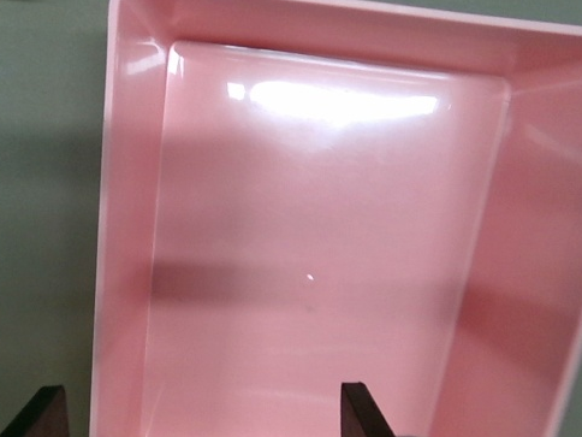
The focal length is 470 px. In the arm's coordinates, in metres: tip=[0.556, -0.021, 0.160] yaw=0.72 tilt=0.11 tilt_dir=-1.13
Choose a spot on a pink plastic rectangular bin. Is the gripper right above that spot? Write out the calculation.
Pink plastic rectangular bin: at (356, 192)
Going straight down, the gripper lands at: (223, 257)
Gap right in the image: about 0.088 m
Gap up in the image: about 0.045 m
Image right, in the arm's axes = (cos(yaw), sin(yaw)) = (cos(0.72), sin(0.72)) = (0.752, 0.659)
Image up, in the arm's axes = (-sin(yaw), cos(yaw)) = (-0.659, 0.752)
Move = gap right * image right + gap up * image up = 0.088 * (0.752, 0.659) + 0.045 * (-0.659, 0.752) = (0.037, 0.092) m
Target = tip + move = (0.556, -0.021) + (0.037, 0.092) = (0.593, 0.071) m
Length of the move = sqrt(0.037^2 + 0.092^2) = 0.099 m
Lined up (within 0.02 m)? 0.099 >= 0.02, so no
